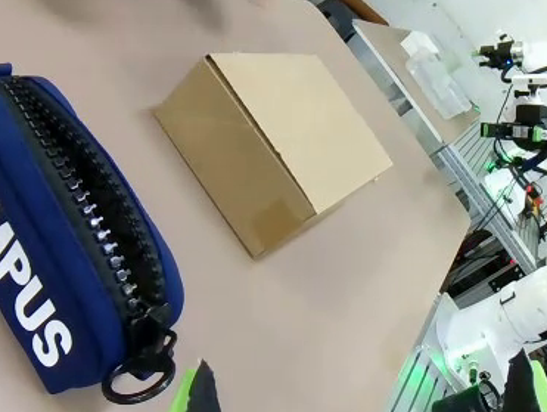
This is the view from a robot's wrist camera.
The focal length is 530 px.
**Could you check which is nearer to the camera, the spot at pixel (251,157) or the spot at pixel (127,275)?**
The spot at pixel (127,275)

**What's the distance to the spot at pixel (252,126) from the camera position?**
Approximately 474 millimeters

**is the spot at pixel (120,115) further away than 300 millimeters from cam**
Yep

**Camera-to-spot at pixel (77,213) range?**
Approximately 277 millimeters

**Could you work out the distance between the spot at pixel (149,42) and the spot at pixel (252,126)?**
Approximately 215 millimeters

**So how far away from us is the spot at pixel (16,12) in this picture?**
Approximately 463 millimeters

